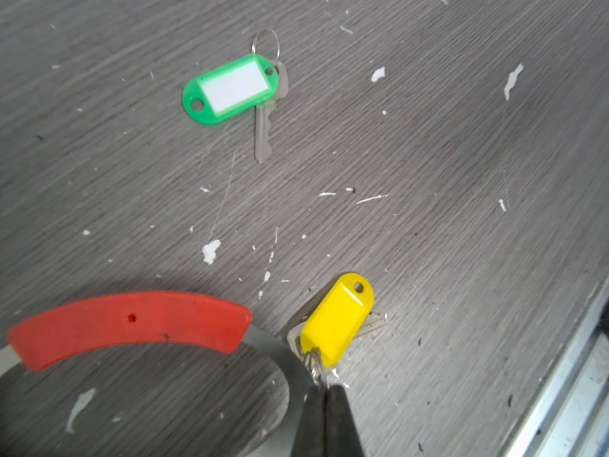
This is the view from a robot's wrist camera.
At its longest, the oblong plastic green tag at (235, 87) measures roughly 49 millimetres.
The real-world length of the yellow oblong plastic tag at (337, 319) comes to approximately 41 millimetres.
The yellow oblong plastic tag at (337, 319) sits 138 millimetres from the camera.
Side to side, the width of the yellow oblong plastic tag at (337, 319) is about 22 millimetres.
As for the oblong plastic green tag at (235, 87) and the curved red plastic strip at (140, 317), the farther away is the oblong plastic green tag.
The z-distance from the camera to the grey metal key at (264, 109) is 146 millimetres.
